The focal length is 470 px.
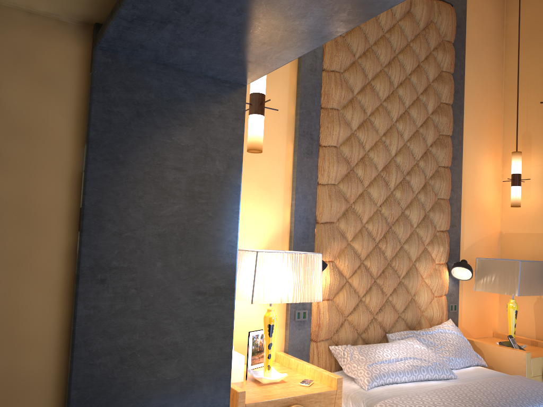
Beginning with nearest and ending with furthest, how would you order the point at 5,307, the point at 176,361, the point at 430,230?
1. the point at 5,307
2. the point at 176,361
3. the point at 430,230

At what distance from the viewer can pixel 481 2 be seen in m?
4.75

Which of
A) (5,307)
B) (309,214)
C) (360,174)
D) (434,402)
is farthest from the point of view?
(360,174)

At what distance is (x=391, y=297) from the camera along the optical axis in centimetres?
389

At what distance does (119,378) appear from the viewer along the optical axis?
1599 mm

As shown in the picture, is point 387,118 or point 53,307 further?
point 387,118

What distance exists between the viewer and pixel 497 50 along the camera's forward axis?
16.0ft

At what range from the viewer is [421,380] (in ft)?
10.9

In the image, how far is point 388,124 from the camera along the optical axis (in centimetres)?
391

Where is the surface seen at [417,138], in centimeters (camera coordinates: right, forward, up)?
(126, 408, 65)

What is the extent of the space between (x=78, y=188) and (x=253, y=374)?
177 centimetres

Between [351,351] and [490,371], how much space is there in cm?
125

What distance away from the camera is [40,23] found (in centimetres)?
153

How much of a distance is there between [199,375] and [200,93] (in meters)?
1.06

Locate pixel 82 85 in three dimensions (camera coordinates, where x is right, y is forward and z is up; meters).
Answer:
(-0.64, 1.60, 0.44)

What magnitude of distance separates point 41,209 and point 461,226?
3941mm

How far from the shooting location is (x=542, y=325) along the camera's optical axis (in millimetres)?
4406

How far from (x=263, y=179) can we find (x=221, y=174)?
5.11 ft

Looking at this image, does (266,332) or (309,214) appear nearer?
(266,332)

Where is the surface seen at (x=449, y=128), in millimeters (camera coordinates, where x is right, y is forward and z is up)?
(1635, 4307, 778)

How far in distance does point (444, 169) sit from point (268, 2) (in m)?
3.44

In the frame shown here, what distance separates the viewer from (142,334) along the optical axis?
1644 millimetres

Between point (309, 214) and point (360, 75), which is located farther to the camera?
point (360, 75)
